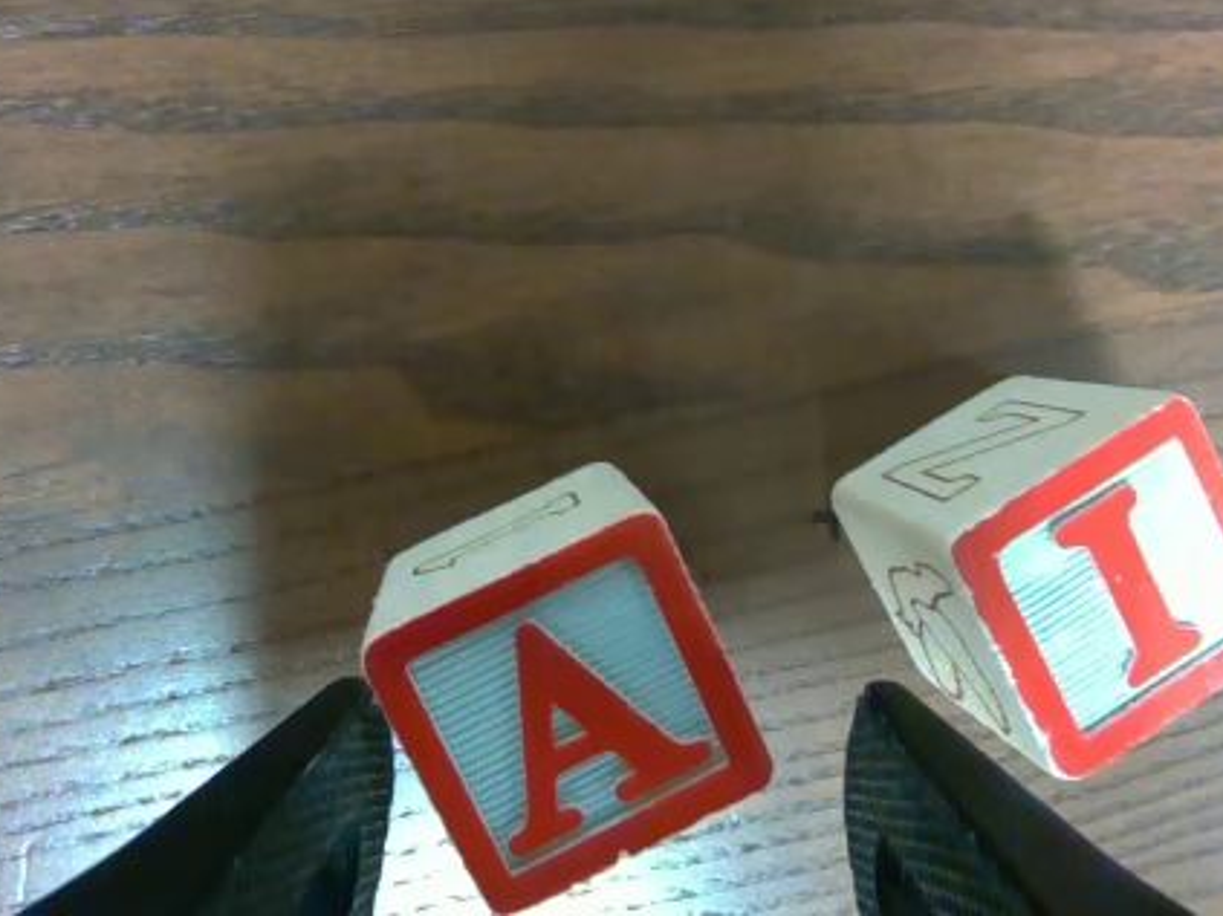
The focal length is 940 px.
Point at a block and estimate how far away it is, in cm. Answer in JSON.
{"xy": [550, 671], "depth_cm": 8.5}
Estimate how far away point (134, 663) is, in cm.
10.8
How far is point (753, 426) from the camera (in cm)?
11.7
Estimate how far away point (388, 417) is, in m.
0.110
